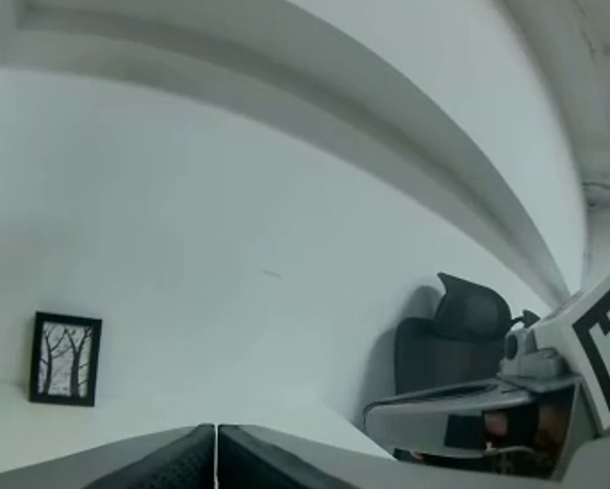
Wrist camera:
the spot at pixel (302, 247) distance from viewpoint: 568 millimeters
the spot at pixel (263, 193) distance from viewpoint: 521 millimeters
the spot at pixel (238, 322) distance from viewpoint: 482 millimeters
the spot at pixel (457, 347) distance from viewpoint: 747 millimeters
